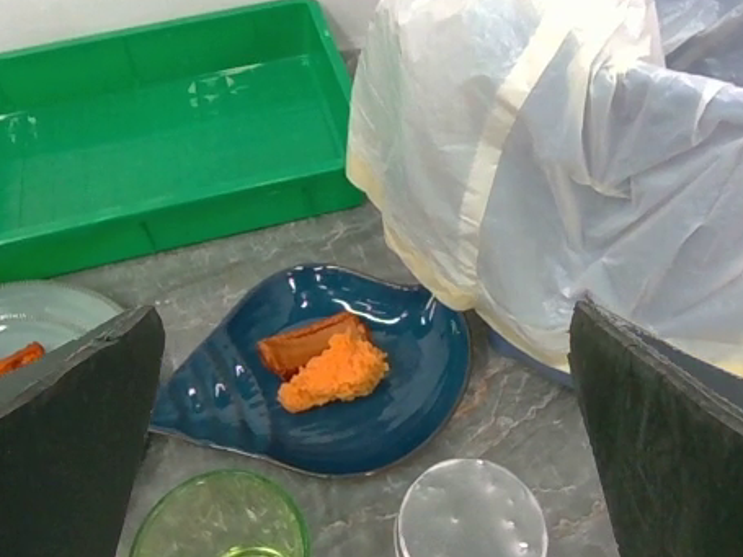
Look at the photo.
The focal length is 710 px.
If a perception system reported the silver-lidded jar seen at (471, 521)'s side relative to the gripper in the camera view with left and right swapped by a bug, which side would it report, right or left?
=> left
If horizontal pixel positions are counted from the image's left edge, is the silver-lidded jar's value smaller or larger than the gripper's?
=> larger
